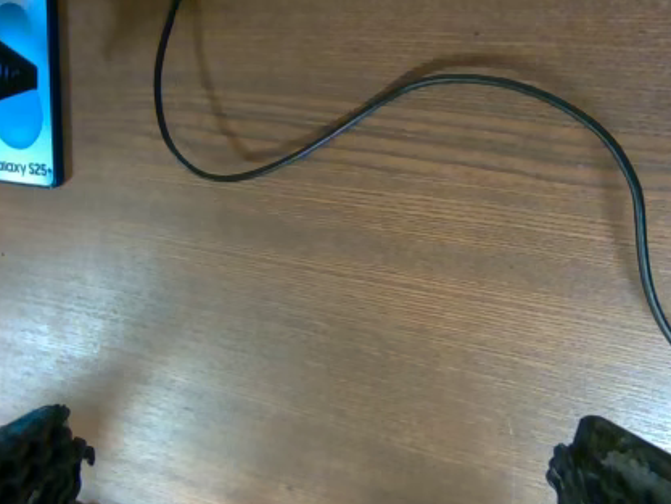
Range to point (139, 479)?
about 42.2 cm
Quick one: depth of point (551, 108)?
about 27.5 cm
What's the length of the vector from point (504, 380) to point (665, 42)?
about 19.6 cm
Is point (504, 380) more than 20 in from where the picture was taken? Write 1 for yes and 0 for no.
0
